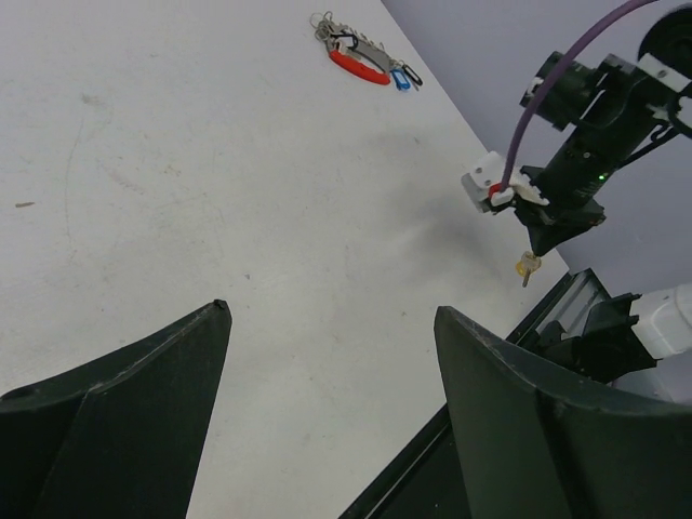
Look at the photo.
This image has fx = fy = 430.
depth reading for the spot at (451, 373): 12.7 centimeters
the spot at (593, 123) camera distance: 38.7 centimeters
camera-to-spot at (151, 58) distance: 45.7 centimeters
depth of the spot at (389, 462): 40.0 centimeters
the spot at (494, 77) distance from lens: 78.0 centimeters
